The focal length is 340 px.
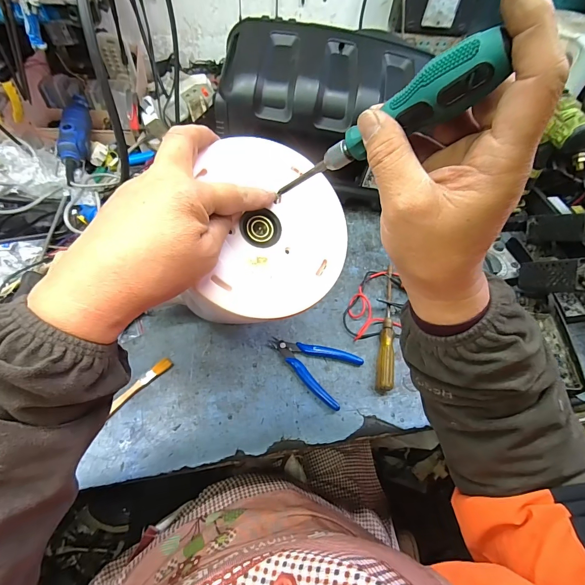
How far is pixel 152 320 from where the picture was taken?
0.485 m

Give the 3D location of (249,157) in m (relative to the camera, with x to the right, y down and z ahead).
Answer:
(-0.038, -0.119, 0.301)

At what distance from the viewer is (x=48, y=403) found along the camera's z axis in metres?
0.177

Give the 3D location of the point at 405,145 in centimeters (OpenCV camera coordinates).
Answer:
(6.5, -8.4, 19.7)

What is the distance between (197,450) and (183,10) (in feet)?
2.710

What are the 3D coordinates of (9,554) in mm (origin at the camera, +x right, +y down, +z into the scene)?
(-149, 138, 180)

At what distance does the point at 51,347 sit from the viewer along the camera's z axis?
0.181 metres

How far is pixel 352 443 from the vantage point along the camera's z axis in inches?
27.40

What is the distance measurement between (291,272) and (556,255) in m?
0.541

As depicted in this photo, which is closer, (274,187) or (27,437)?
(27,437)

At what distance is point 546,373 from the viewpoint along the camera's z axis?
25.3 centimetres

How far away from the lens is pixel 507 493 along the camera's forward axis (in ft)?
0.901

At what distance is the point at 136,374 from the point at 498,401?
0.395 meters

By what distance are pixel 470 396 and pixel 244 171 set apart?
0.258 meters

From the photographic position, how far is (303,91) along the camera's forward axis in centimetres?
46.8

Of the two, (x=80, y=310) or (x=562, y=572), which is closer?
(x=80, y=310)

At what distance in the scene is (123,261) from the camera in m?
0.201

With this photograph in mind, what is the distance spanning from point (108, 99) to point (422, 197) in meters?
0.432

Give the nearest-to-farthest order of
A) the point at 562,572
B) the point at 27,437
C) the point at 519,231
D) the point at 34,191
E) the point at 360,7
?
the point at 27,437 < the point at 562,572 < the point at 34,191 < the point at 519,231 < the point at 360,7

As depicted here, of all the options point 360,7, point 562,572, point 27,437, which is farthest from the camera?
point 360,7

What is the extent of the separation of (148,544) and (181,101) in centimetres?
70.8

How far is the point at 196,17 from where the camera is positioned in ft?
2.329
